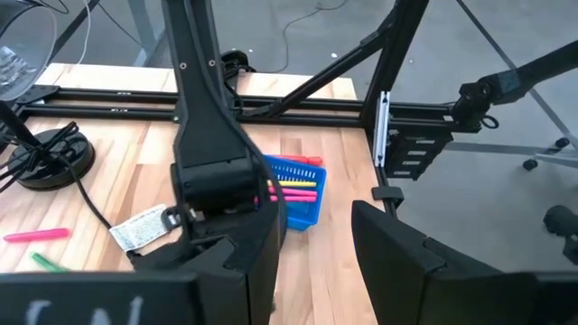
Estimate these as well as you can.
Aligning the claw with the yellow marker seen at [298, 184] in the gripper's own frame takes 1 millimetre right and 159 millimetres down.
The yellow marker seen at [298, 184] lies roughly 423 millimetres from the fingertips.
